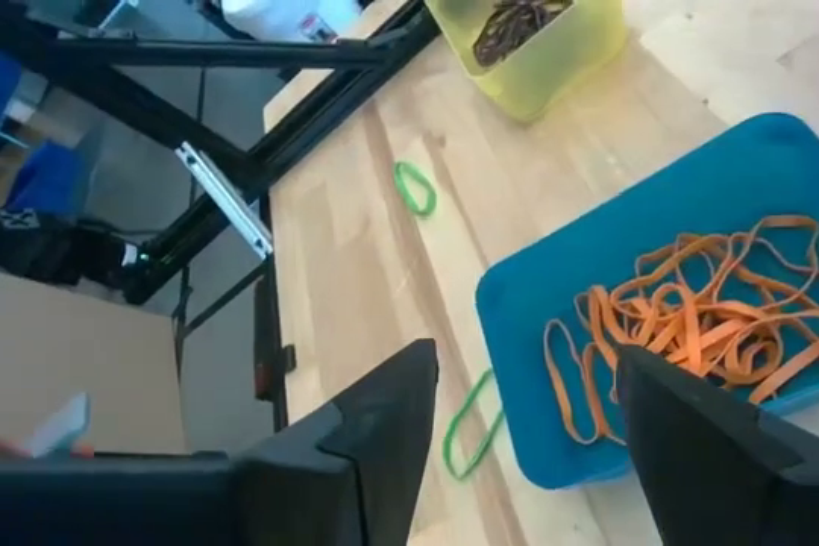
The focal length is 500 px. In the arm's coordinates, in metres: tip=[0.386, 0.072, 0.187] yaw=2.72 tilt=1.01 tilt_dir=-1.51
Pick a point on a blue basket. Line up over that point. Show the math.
Blue basket: at (763, 172)
Going straight down, the gripper lands at: (730, 458)
Gap right in the picture ≈ 0.051 m
Gap up in the picture ≈ 0.135 m
Picture right, in the arm's axes = (cos(yaw), sin(yaw)) = (cos(2.72), sin(2.72)) = (-0.912, 0.409)
Picture up, in the arm's axes = (-sin(yaw), cos(yaw)) = (-0.409, -0.912)
Move = gap right · picture right + gap up · picture up = 0.051 · (-0.912, 0.409) + 0.135 · (-0.409, -0.912) = (-0.102, -0.102) m
New position = tip + move = (0.386, 0.072) + (-0.102, -0.102) = (0.284, -0.030) m
Distance to move = √((-0.102)² + (-0.102)²) = 0.144 m
Lined up to begin with (within 0.02 m)? 0.144 ≥ 0.02, so no
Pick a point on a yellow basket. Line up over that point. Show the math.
Yellow basket: at (581, 38)
Going straight down, the gripper lands at: (730, 458)
Gap right in the picture ≈ -0.033 m
Gap up in the picture ≈ 0.296 m
Picture right, in the arm's axes = (cos(yaw), sin(yaw)) = (cos(2.72), sin(2.72)) = (-0.912, 0.409)
Picture up, in the arm's axes = (-sin(yaw), cos(yaw)) = (-0.409, -0.912)
Move = gap right · picture right + gap up · picture up = -0.033 · (-0.912, 0.409) + 0.296 · (-0.409, -0.912) = (-0.091, -0.283) m
New position = tip + move = (0.386, 0.072) + (-0.091, -0.283) = (0.295, -0.211) m
Distance to move = √((-0.091)² + (-0.283)²) = 0.297 m
Lined up to begin with (within 0.02 m)? 0.297 ≥ 0.02, so no
